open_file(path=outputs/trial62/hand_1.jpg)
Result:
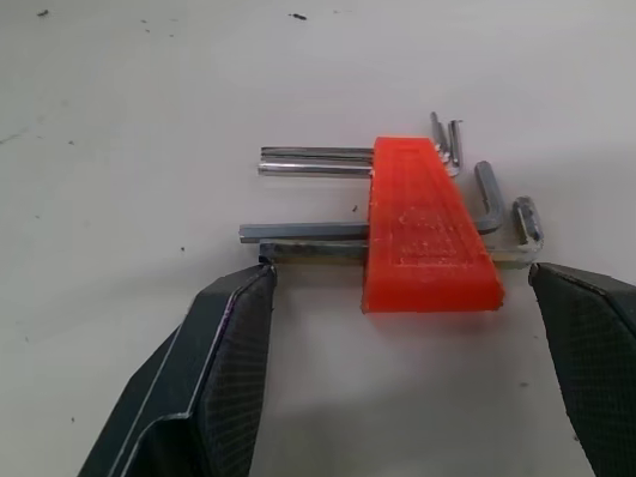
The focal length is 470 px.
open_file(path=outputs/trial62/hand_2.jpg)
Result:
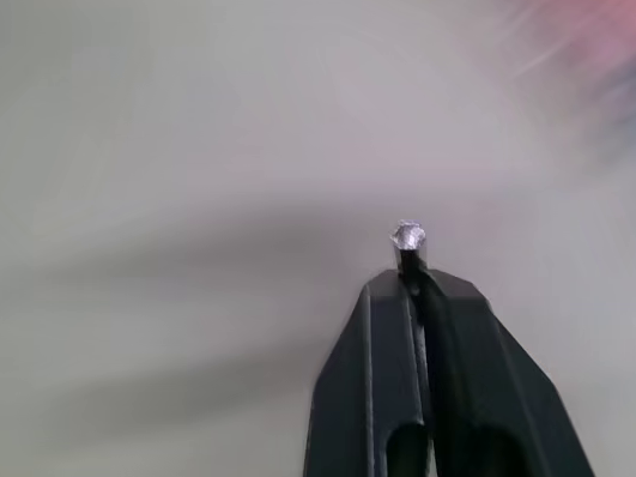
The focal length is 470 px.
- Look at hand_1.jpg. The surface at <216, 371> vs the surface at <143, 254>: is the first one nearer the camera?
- Yes.
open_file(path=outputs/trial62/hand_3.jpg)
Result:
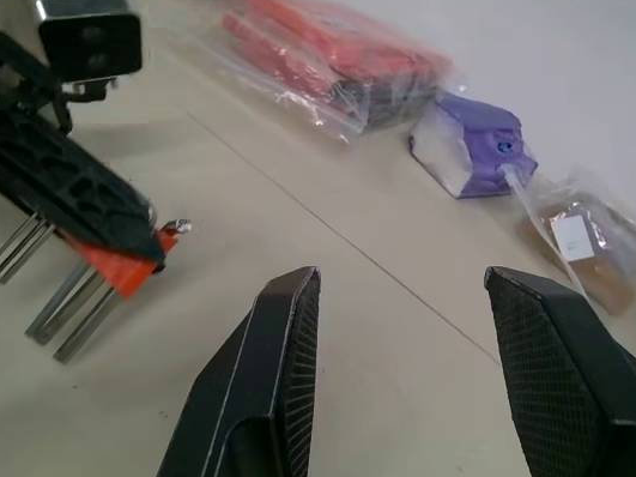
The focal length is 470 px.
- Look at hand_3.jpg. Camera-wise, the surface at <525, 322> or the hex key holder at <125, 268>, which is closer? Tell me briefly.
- The surface at <525, 322> is nearer.
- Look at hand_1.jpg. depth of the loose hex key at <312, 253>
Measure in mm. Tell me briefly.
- About 103 millimetres.
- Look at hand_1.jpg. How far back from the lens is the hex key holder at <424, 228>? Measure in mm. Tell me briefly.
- I'd say 100 millimetres.
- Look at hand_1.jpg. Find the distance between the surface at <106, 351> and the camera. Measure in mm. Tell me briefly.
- 93 millimetres or so.
